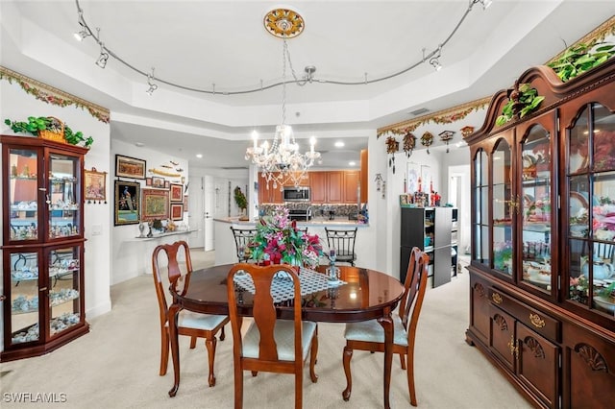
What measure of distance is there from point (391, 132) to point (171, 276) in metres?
3.50

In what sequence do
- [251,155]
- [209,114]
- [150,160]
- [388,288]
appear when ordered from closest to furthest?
[388,288]
[251,155]
[209,114]
[150,160]

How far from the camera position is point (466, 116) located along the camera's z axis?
320 cm

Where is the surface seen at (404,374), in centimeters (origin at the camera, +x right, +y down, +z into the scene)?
(77, 137, 218)

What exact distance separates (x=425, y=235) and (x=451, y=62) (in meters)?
2.51

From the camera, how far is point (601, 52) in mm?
1432

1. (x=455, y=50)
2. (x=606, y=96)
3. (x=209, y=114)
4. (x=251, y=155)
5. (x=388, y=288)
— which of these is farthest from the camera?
(x=209, y=114)

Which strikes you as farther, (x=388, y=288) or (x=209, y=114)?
(x=209, y=114)

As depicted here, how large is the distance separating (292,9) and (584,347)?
2.80m

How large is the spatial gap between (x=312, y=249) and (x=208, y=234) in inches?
244

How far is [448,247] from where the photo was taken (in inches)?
190

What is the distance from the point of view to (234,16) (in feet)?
6.88

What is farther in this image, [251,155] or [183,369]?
[251,155]

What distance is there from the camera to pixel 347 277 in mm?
2332

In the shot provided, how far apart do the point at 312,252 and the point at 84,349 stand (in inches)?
93.3

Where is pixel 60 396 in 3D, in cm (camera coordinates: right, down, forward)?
(-176, 137, 193)

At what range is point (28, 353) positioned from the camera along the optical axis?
240 cm

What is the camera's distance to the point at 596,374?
1.40 metres

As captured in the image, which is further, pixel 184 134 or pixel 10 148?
pixel 184 134

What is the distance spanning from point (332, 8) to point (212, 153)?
13.8 ft

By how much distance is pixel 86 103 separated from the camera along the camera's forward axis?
3137mm

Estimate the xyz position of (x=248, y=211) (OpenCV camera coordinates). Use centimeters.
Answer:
(-175, 21, 805)

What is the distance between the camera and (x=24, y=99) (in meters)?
2.55
